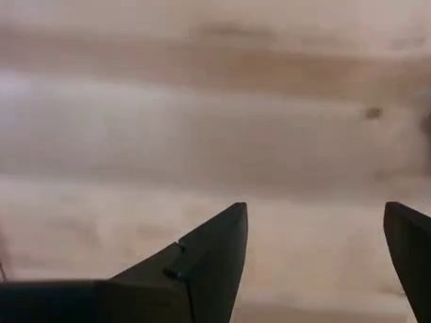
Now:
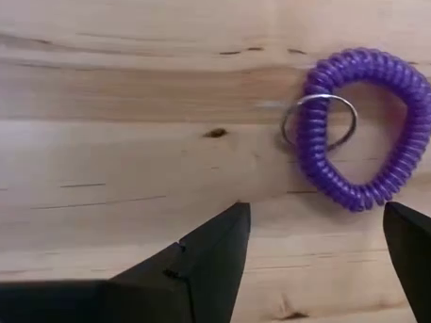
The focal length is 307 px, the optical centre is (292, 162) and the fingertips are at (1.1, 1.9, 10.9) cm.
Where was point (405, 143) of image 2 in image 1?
out of view
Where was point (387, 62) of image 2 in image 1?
out of view
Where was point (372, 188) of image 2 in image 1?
out of view
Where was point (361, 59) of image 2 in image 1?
out of view
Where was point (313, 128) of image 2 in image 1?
out of view
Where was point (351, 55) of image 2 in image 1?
out of view
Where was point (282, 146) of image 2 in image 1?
[428, 129]
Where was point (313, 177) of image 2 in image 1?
out of view
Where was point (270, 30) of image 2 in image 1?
out of view
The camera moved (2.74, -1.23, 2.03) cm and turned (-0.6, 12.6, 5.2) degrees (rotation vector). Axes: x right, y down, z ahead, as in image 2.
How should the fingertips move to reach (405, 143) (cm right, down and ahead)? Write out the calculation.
Match in image 1: out of view, so can't triangulate
Depth by eye: about 10.9 cm
Right of the camera = (x - centre x) * depth / focal length = (405 - 292) * 10.9 / 307 = 4.0 cm
Down from the camera = (y - centre y) * depth / focal length = (143 - 162) * 10.9 / 307 = -0.7 cm
Offset = (right, down, depth) - fingertips = (4.0, -0.7, 10.9) - (1.1, 1.9, 10.9) = (2.9, -2.6, 0.0) cm
If I closed now, would that point be between the fingertips? no
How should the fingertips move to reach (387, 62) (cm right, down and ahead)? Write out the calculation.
Match in image 1: out of view, so can't triangulate
Depth by eye: about 9.6 cm
Right of the camera = (x - centre x) * depth / focal length = (387 - 292) * 9.6 / 307 = 3.0 cm
Down from the camera = (y - centre y) * depth / focal length = (62 - 162) * 9.6 / 307 = -3.1 cm
Offset = (right, down, depth) - fingertips = (3.0, -3.1, 9.6) - (1.1, 1.9, 10.9) = (1.9, -5.0, -1.3) cm
If I closed now, would that point be between the fingertips? no
